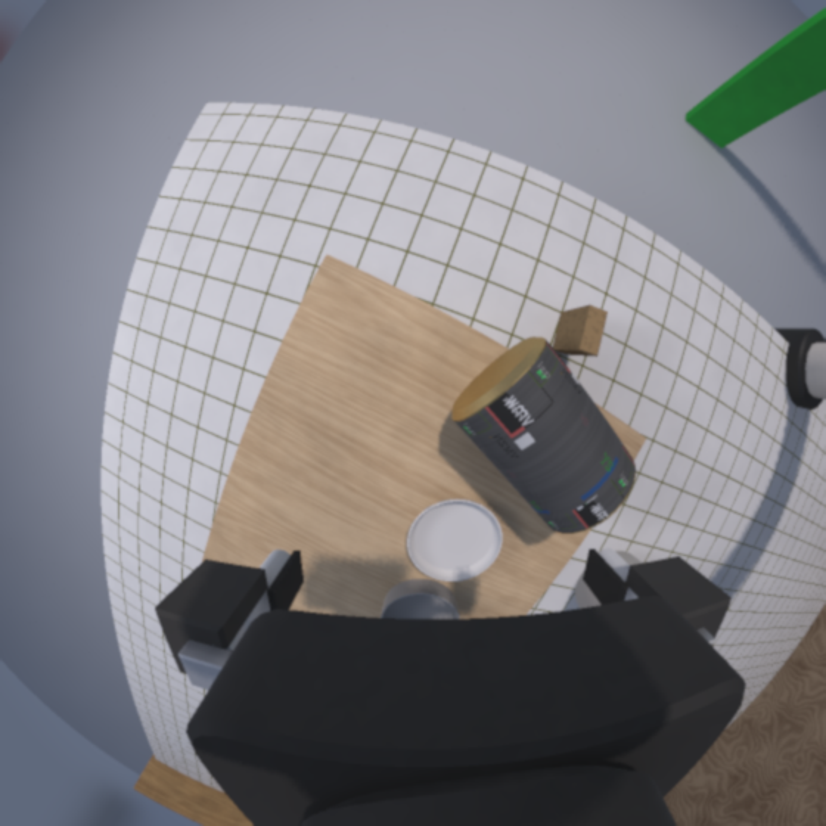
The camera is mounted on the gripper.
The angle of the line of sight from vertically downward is 10°.
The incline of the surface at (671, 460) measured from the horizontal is 0°.
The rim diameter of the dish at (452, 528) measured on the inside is 7 cm.
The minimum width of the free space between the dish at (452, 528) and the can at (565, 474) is 3 cm.
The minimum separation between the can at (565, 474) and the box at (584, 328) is 1 cm.
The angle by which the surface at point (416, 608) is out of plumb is 90°.
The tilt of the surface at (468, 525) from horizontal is 0°.
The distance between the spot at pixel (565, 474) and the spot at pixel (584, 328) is 9 cm.
